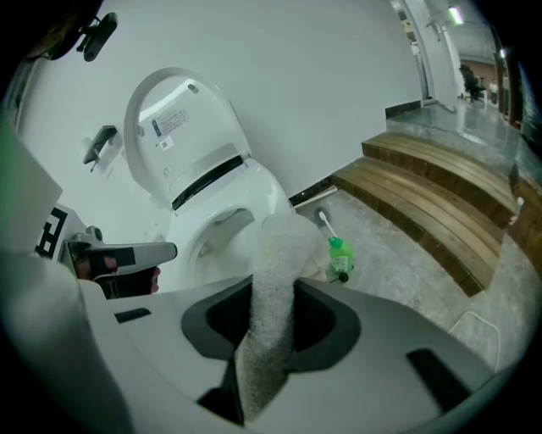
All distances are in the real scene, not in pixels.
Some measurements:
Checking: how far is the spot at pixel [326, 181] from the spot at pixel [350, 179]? 184 mm
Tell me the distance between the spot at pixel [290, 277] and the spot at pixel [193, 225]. 368 mm
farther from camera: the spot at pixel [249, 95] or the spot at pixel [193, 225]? the spot at pixel [249, 95]
